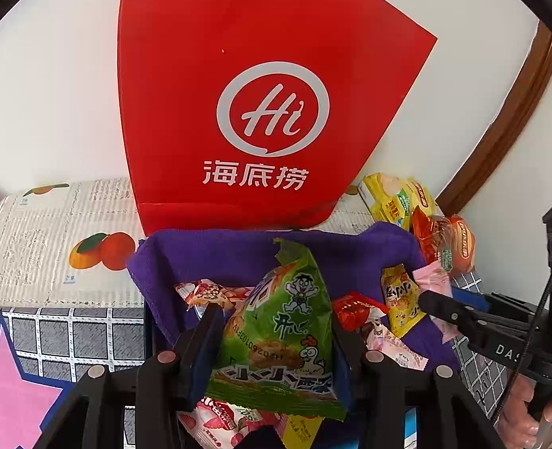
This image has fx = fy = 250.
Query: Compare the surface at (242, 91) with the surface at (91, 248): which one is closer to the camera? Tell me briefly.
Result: Going with the surface at (242, 91).
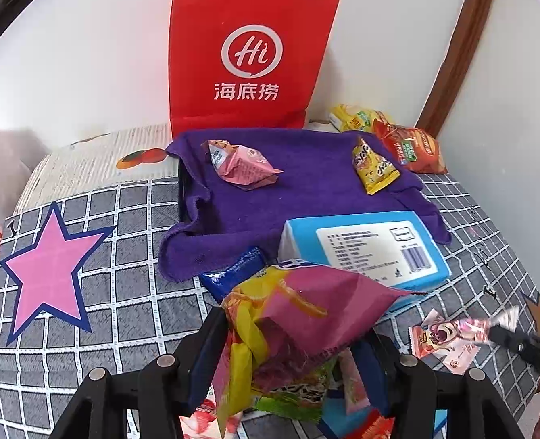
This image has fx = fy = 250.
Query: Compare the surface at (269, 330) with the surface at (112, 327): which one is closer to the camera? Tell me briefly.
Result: Going with the surface at (269, 330).
